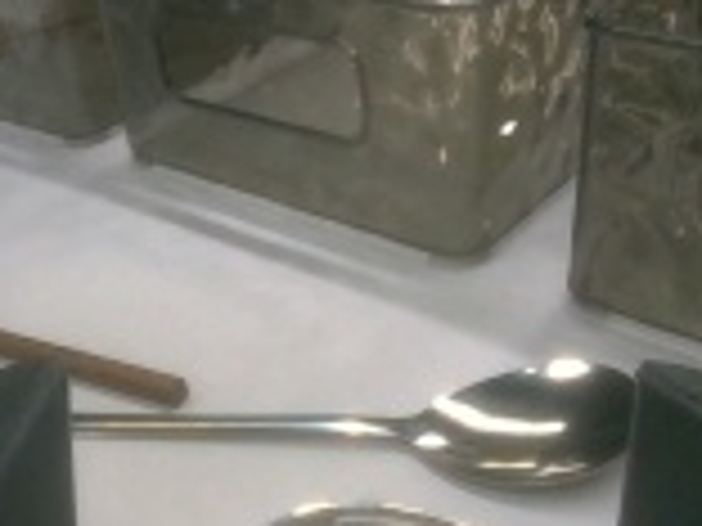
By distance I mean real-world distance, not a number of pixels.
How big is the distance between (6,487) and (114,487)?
0.156m

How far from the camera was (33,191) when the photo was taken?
35.3cm

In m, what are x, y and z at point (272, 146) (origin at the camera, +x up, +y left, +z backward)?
(0.036, 0.025, -0.313)

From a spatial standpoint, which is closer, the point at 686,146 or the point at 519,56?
the point at 686,146

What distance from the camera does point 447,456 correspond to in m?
0.222

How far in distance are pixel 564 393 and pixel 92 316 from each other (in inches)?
5.49

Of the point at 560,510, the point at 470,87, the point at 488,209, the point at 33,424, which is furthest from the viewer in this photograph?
the point at 488,209

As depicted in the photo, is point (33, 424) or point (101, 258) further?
point (101, 258)

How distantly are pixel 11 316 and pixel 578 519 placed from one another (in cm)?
17.3

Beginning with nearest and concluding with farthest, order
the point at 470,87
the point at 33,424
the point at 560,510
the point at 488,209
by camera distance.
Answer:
1. the point at 33,424
2. the point at 560,510
3. the point at 470,87
4. the point at 488,209

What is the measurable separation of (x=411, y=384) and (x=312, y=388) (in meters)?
0.025

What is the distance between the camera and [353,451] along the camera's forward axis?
23.0cm

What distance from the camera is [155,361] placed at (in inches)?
10.36

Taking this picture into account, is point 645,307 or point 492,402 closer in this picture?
point 492,402

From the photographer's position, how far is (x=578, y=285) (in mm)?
267

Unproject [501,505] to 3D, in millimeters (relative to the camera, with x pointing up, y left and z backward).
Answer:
(-53, -33, -213)

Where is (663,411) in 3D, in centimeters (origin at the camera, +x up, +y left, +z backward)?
(-1.4, -3.0, -9.6)

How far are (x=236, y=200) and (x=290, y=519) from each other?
0.167 metres

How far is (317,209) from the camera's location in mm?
316

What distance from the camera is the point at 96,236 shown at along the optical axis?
12.73 inches

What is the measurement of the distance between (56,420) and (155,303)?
0.202 m

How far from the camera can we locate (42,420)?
84mm

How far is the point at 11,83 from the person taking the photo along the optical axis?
38.5cm
